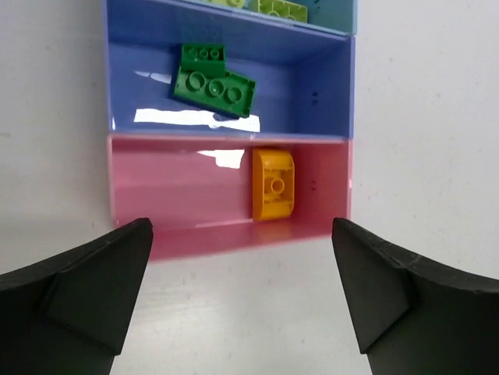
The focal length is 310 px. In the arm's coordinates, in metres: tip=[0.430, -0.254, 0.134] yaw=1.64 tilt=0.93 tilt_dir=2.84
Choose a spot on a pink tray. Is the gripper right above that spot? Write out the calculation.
Pink tray: at (187, 199)
Spot straight below the gripper: (185, 206)
Gap right in the image ≈ 0.002 m
Gap up in the image ≈ 0.006 m
Image right, in the arm's axes = (cos(yaw), sin(yaw)) = (cos(1.64), sin(1.64)) = (-0.069, 0.998)
Image up, in the arm's axes = (-sin(yaw), cos(yaw)) = (-0.998, -0.069)
Move = gap right * image right + gap up * image up = 0.002 * (-0.069, 0.998) + 0.006 * (-0.998, -0.069) = (-0.006, 0.002) m
Target = tip + move = (0.430, -0.254) + (-0.006, 0.002) = (0.424, -0.252) m
Length of the move = sqrt((-0.006)^2 + 0.002^2) = 0.006 m
Lined up (within 0.02 m)? 0.006 < 0.02, so yes
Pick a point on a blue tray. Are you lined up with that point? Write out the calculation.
Blue tray: at (140, 86)
Spot straight below the gripper: (185, 206)
Gap right in the image ≈ -0.034 m
Gap up in the image ≈ 0.092 m
Image right, in the arm's axes = (cos(yaw), sin(yaw)) = (cos(1.64), sin(1.64)) = (-0.069, 0.998)
Image up, in the arm's axes = (-sin(yaw), cos(yaw)) = (-0.998, -0.069)
Move = gap right * image right + gap up * image up = -0.034 * (-0.069, 0.998) + 0.092 * (-0.998, -0.069) = (-0.089, -0.040) m
Target = tip + move = (0.430, -0.254) + (-0.089, -0.040) = (0.341, -0.294) m
Length of the move = sqrt((-0.089)^2 + (-0.040)^2) = 0.098 m
Lined up (within 0.02 m)? 0.098 >= 0.02, so no
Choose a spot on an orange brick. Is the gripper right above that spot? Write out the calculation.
Orange brick: at (273, 183)
Spot straight below the gripper: (185, 206)
Gap right in the image ≈ 0.072 m
Gap up in the image ≈ 0.018 m
Image right, in the arm's axes = (cos(yaw), sin(yaw)) = (cos(1.64), sin(1.64)) = (-0.069, 0.998)
Image up, in the arm's axes = (-sin(yaw), cos(yaw)) = (-0.998, -0.069)
Move = gap right * image right + gap up * image up = 0.072 * (-0.069, 0.998) + 0.018 * (-0.998, -0.069) = (-0.023, 0.071) m
Target = tip + move = (0.430, -0.254) + (-0.023, 0.071) = (0.407, -0.183) m
Length of the move = sqrt((-0.023)^2 + 0.071^2) = 0.075 m
Lined up (within 0.02 m)? 0.075 >= 0.02, so no
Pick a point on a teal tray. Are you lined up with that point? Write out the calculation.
Teal tray: at (335, 12)
Spot straight below the gripper: (185, 206)
Gap right in the image ≈ 0.102 m
Gap up in the image ≈ 0.149 m
Image right, in the arm's axes = (cos(yaw), sin(yaw)) = (cos(1.64), sin(1.64)) = (-0.069, 0.998)
Image up, in the arm's axes = (-sin(yaw), cos(yaw)) = (-0.998, -0.069)
Move = gap right * image right + gap up * image up = 0.102 * (-0.069, 0.998) + 0.149 * (-0.998, -0.069) = (-0.156, 0.092) m
Target = tip + move = (0.430, -0.254) + (-0.156, 0.092) = (0.274, -0.162) m
Length of the move = sqrt((-0.156)^2 + 0.092^2) = 0.181 m
Lined up (within 0.02 m)? 0.181 >= 0.02, so no
